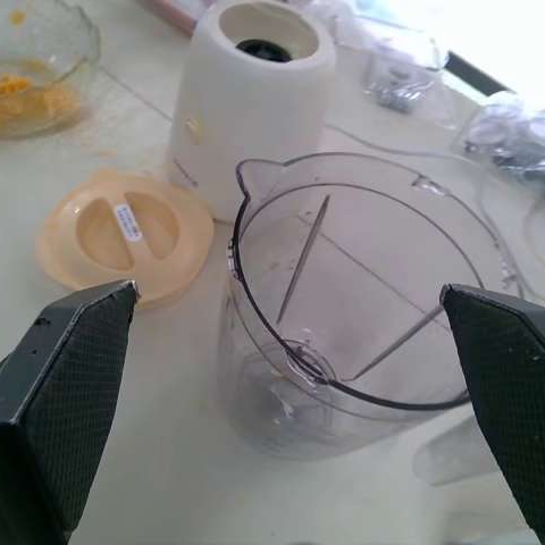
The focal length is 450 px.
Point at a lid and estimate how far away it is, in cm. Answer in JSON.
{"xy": [122, 226], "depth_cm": 34.7}
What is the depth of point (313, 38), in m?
0.350
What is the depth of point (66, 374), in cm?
6.6
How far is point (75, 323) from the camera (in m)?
0.070
